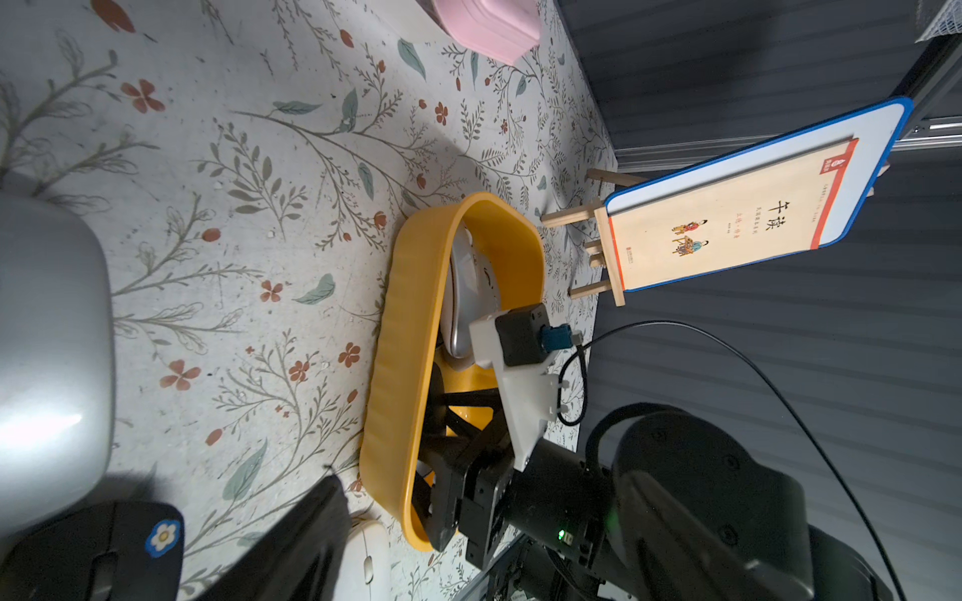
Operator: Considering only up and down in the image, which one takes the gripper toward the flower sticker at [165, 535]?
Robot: down
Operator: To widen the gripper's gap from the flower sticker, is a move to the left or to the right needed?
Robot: right
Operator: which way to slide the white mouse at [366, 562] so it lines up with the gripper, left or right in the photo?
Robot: right
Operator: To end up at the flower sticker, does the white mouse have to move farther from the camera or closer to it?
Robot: closer
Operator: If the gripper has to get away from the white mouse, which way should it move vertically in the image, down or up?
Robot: up
